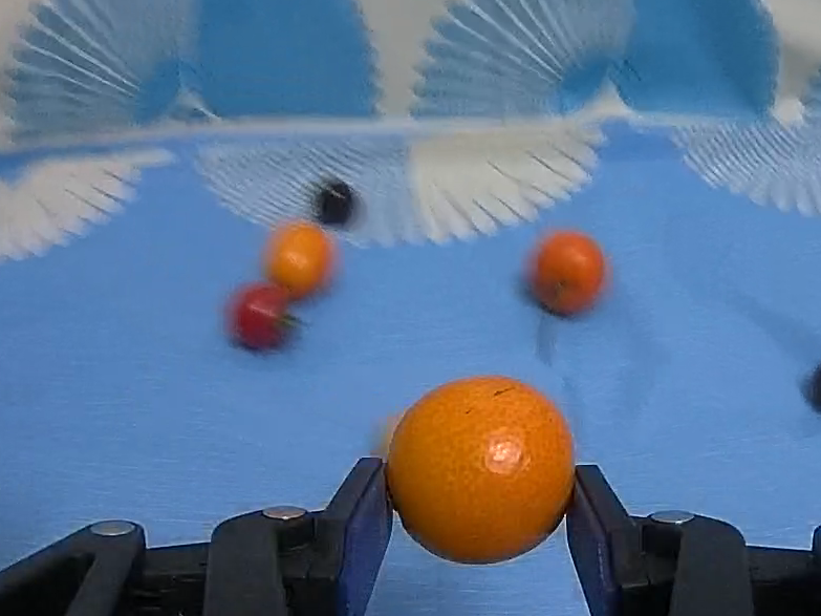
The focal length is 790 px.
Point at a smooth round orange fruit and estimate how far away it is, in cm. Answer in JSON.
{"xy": [481, 467], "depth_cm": 12.7}
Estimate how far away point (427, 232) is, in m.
0.43
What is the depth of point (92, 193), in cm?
46.7
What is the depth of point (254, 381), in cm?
33.9
